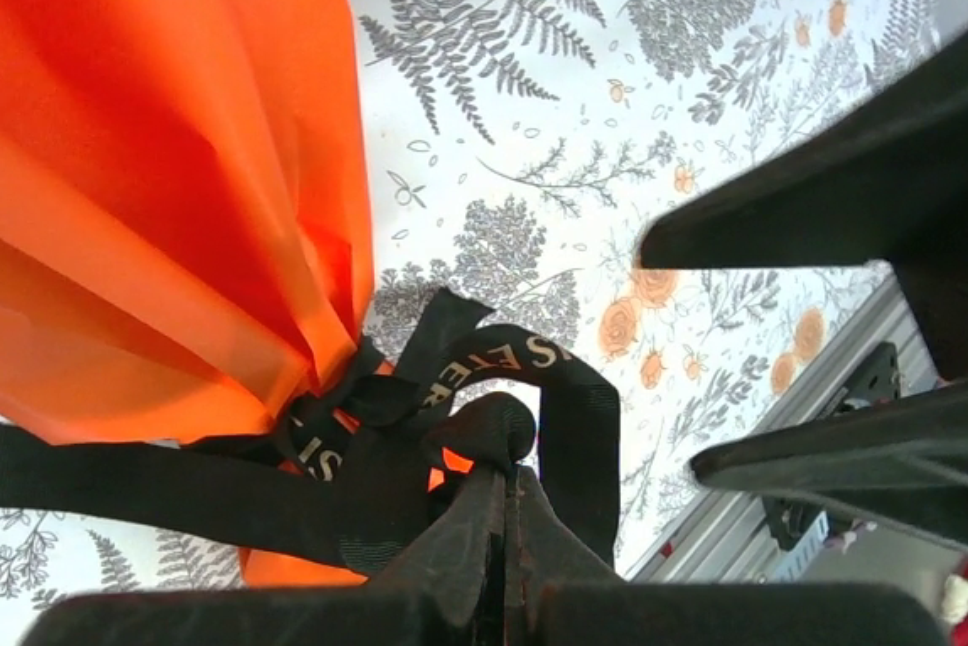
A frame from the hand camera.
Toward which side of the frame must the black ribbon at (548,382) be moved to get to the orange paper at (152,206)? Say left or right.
Left.

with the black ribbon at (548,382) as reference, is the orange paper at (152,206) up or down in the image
Up.

